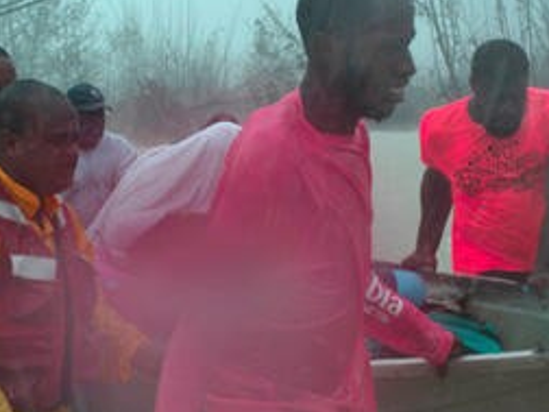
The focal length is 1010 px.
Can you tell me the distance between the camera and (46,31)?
22.0 metres

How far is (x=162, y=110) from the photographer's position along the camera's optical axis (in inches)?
402

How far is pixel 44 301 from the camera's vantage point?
11.3ft

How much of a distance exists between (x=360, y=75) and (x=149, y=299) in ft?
4.78

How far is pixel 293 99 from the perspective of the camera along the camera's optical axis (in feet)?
7.23

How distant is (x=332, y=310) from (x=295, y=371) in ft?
0.52

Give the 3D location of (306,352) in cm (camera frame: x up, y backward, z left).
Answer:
(-32, -221, -7)

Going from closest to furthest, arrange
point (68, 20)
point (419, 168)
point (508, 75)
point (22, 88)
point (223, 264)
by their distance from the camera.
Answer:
point (223, 264) < point (22, 88) < point (508, 75) < point (419, 168) < point (68, 20)

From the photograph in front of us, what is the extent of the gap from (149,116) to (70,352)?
7435 millimetres

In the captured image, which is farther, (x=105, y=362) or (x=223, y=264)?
(x=105, y=362)

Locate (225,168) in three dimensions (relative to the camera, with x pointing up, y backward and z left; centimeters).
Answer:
(8, -211, 10)

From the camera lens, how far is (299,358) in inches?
87.0

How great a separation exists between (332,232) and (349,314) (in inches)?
8.5

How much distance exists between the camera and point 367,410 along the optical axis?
2.44m

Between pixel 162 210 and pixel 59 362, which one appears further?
pixel 59 362

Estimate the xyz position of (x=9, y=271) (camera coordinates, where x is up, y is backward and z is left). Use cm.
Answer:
(-22, -333, 88)

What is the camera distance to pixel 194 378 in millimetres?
2078

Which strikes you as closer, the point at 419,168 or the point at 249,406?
the point at 249,406

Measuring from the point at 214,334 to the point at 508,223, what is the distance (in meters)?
3.16

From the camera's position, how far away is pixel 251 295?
214 cm

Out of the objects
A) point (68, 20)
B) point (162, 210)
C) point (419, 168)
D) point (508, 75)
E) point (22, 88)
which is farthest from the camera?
point (68, 20)

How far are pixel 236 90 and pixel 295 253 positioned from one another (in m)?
9.55

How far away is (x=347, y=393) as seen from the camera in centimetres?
234
